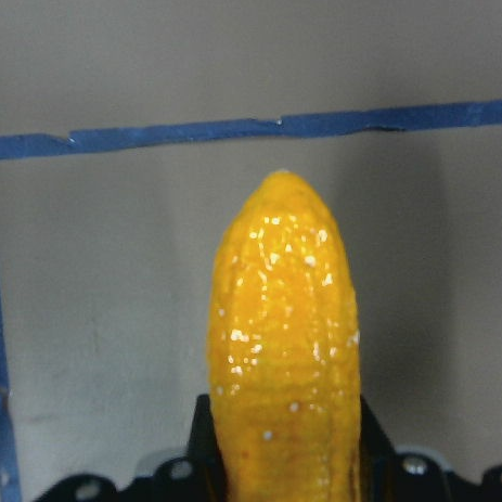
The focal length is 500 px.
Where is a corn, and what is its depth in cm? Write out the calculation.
Location: (284, 340)
Opposite edges: (207, 337), (359, 336)
Span in pixels = √((359 − 207)² + (337 − 336)²) = 152 px
Real span ≈ 4.3 cm
Distance = focal length × real span ÷ span in pixels = 500 × 4.3 ÷ 152 = 14.1 cm
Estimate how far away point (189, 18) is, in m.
0.205
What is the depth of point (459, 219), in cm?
20.6
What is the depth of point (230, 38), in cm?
20.5
